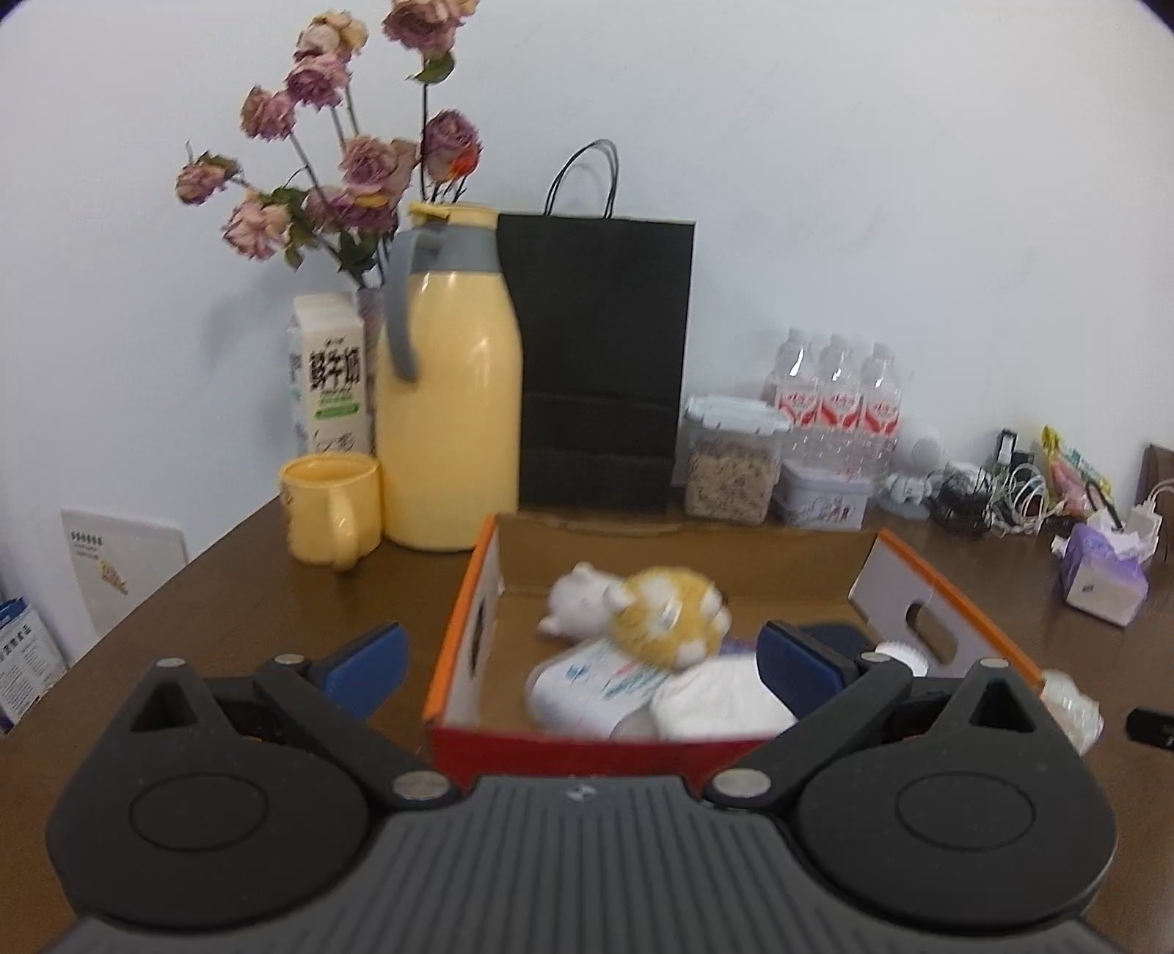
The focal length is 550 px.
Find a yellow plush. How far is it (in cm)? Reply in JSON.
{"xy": [670, 621], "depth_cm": 27.1}
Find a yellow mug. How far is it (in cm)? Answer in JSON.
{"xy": [328, 492], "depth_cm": 42.1}
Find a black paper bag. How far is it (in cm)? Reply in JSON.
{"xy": [596, 289], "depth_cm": 56.4}
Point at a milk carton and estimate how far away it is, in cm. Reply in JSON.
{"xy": [328, 372], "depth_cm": 52.8}
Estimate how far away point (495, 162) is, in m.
0.607
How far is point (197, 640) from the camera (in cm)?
32.0
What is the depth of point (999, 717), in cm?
7.0
